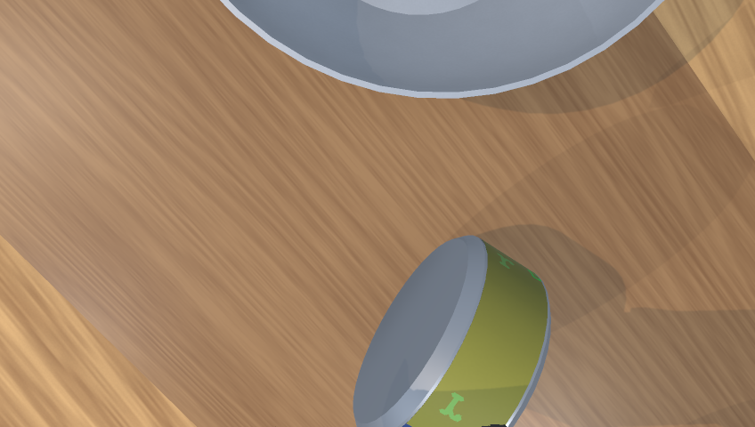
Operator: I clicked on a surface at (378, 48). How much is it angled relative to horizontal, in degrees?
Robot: 55°
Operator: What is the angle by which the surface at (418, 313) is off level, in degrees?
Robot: 90°
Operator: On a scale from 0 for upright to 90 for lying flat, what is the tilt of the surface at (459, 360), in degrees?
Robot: 73°
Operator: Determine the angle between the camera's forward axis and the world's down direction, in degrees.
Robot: 11°
